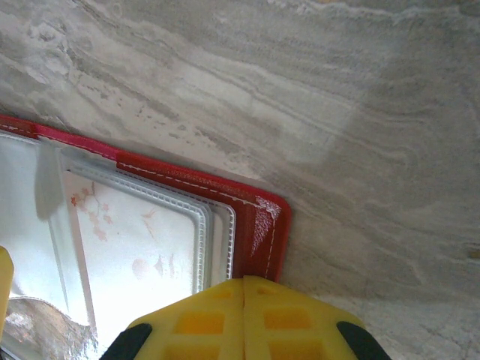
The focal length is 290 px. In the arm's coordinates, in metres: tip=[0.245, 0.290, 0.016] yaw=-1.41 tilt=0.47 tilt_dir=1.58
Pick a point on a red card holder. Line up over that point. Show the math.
Red card holder: pixel (264, 213)
Going straight down, the gripper lands at: (249, 283)
Error right in the image ≈ 0.007 m
Error up in the image ≈ 0.029 m
Image right, in the arm's axes = (cos(yaw), sin(yaw)) = (cos(-1.41), sin(-1.41)) = (0.160, -0.987)
Image up, in the arm's axes = (-sin(yaw), cos(yaw)) = (0.987, 0.160)
Move = error right × image right + error up × image up = 0.007 × (0.160, -0.987) + 0.029 × (0.987, 0.160) = (0.030, -0.002) m
Goal = tip + move = (0.245, 0.290) + (0.030, -0.002) = (0.275, 0.288) m
Length of the move = √(0.030² + (-0.002)²) = 0.030 m
Lined up already (within 0.02 m)? 0.030 ≥ 0.02, so no
